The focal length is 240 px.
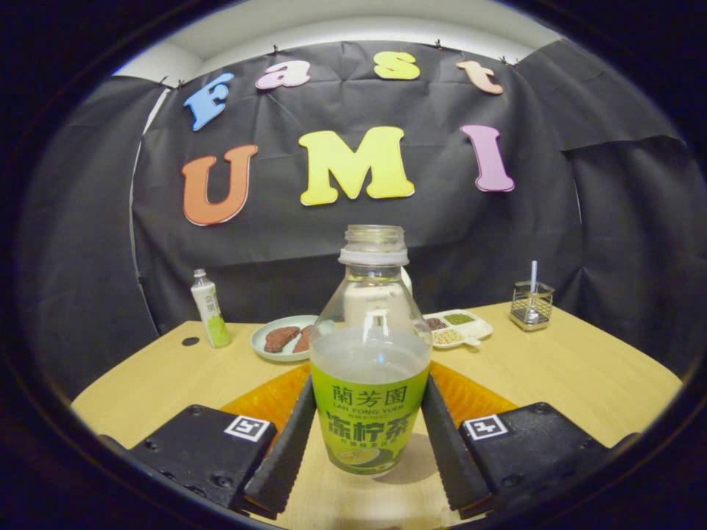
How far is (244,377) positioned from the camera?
36.2 cm

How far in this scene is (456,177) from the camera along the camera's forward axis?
0.642m

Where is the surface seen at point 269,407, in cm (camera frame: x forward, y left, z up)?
(8.8, 4.2, -7.7)

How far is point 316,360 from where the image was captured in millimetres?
108

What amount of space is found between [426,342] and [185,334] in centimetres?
72.8

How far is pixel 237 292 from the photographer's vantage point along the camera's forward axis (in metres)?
0.692

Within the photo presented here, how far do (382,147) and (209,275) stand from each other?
0.730 meters

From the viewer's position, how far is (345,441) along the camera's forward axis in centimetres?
10.1

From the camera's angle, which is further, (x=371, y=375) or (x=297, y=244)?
(x=297, y=244)

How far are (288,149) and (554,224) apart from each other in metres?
0.992

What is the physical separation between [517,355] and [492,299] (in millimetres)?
383

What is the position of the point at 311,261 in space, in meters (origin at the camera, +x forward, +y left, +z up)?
(0.678, 0.122, 0.011)

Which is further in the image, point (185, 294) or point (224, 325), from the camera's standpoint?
point (185, 294)

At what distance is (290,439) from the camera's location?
6.7cm

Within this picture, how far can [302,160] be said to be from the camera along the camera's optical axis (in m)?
0.663

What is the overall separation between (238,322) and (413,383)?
74.5 cm

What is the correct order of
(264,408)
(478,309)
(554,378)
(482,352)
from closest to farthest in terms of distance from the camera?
(264,408)
(554,378)
(482,352)
(478,309)

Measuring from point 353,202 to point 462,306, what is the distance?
1.634ft

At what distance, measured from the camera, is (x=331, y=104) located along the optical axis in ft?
2.104

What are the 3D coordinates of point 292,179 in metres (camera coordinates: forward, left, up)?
(0.665, 0.191, 0.297)

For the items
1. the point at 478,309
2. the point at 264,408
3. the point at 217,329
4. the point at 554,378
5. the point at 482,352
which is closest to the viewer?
the point at 264,408

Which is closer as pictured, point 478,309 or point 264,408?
point 264,408

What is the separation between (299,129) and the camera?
654mm
